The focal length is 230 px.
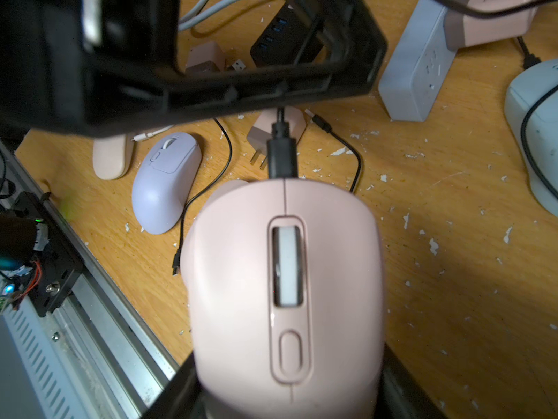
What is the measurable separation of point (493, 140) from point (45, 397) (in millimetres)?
477

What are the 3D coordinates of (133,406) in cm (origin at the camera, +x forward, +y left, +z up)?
(21.8, 13.4, -16.9)

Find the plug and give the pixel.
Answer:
[282,156]

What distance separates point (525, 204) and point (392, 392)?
0.177 metres

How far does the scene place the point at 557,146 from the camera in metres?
0.138

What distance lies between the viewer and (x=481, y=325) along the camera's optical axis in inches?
5.89

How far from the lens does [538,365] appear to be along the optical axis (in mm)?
136

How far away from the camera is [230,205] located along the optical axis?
67 mm

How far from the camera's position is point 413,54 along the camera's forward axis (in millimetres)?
165

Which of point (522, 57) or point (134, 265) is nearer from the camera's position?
point (522, 57)

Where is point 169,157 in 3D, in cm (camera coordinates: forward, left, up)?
(24.6, 11.5, 5.1)

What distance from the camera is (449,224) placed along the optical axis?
17.0 centimetres

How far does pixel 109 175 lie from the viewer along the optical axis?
0.303 m

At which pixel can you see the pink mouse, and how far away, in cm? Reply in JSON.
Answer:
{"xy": [284, 276], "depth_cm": 6.1}

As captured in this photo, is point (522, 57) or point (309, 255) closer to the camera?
point (309, 255)

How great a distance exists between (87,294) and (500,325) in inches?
15.13

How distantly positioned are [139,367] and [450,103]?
1.172 feet

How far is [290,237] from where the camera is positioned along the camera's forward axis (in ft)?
0.205
